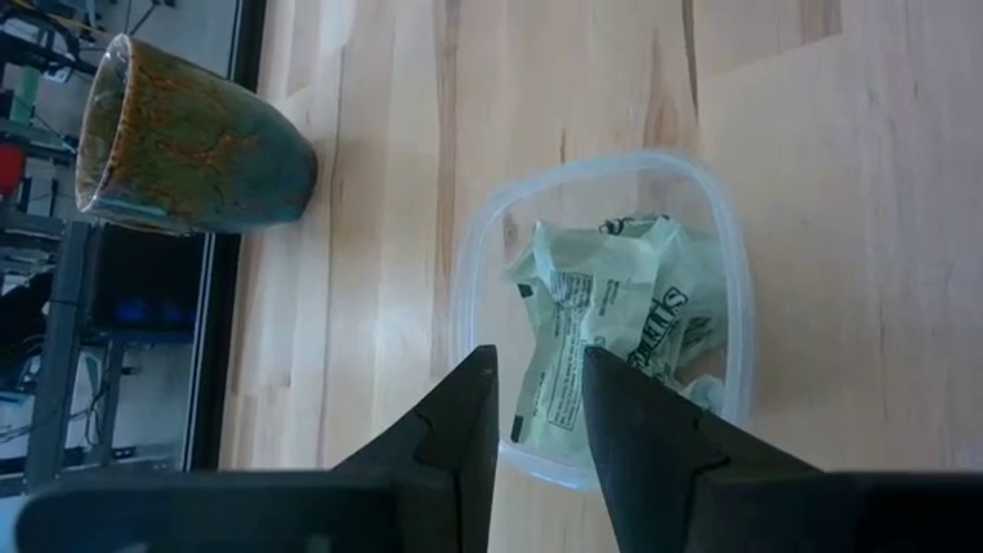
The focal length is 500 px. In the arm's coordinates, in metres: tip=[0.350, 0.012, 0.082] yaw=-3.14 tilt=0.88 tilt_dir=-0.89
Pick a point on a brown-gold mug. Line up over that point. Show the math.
Brown-gold mug: at (183, 139)
Spot straight below the gripper: (578, 374)
Error right in the image ≈ -0.205 m
Error up in the image ≈ 0.131 m
Image right, in the arm's axes = (cos(yaw), sin(yaw)) = (cos(-3.14), sin(-3.14)) = (-1.000, -0.002)
Image up, in the arm's axes = (-sin(yaw), cos(yaw)) = (0.002, -1.000)
Move = error right × image right + error up × image up = -0.205 × (-1.000, -0.002) + 0.131 × (0.002, -1.000) = (0.205, -0.131) m
Target = tip + move = (0.350, 0.012) + (0.205, -0.131) = (0.555, -0.119) m
Distance to move = √(0.205² + (-0.131)²) = 0.243 m
Lined up before moving (within 0.02 m)? 0.243 ≥ 0.02, so no
